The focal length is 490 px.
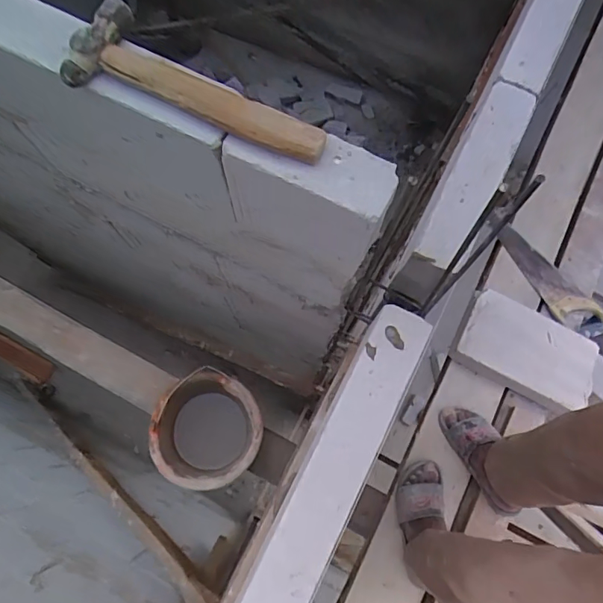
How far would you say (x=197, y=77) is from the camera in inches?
20.08

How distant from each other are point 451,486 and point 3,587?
107.9cm

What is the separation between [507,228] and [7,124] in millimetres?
1291

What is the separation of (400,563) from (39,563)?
3.066 feet

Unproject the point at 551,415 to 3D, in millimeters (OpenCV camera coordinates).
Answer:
(654, 297, 1279)

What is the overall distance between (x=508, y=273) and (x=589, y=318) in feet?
0.883

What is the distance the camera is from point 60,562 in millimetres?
1341

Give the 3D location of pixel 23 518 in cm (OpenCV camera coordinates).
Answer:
(-84.0, 65.5, 148.0)

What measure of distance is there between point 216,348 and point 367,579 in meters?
1.024

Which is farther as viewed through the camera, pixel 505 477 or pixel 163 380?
pixel 163 380

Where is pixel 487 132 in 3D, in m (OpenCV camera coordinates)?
(0.299, -0.271, 0.785)

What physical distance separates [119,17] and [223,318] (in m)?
1.266

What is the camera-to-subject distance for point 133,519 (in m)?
1.740

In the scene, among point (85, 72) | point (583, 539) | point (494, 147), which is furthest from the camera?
point (583, 539)

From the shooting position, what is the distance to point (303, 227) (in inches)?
23.85

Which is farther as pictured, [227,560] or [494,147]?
[227,560]

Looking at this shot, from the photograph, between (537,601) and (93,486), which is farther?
(93,486)

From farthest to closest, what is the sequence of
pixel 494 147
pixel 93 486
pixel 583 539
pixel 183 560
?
pixel 93 486, pixel 583 539, pixel 183 560, pixel 494 147

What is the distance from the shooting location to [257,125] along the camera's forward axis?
1.619ft

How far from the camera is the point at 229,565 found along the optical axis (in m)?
1.920

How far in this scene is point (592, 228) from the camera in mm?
1505

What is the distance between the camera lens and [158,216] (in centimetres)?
89.5

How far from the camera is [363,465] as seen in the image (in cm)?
66.6
